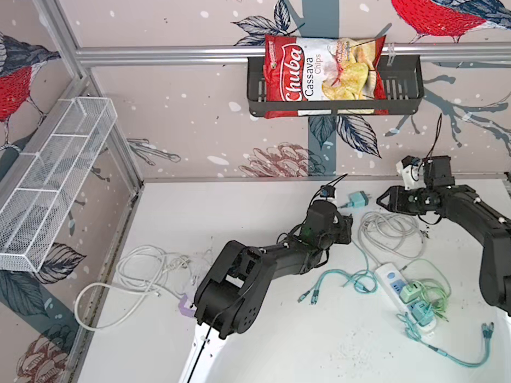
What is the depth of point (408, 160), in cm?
101.6
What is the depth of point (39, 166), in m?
0.792
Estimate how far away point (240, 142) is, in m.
1.197
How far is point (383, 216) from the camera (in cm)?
111.6
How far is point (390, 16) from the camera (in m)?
0.931
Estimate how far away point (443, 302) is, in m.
0.948
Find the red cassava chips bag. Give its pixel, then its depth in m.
(296, 68), 0.908 m
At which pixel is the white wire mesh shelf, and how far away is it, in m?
(48, 180), 0.811 m
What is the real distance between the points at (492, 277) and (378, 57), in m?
0.551
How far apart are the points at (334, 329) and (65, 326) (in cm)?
62.9
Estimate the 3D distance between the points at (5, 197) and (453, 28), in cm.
101.1
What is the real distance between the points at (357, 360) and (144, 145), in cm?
85.9
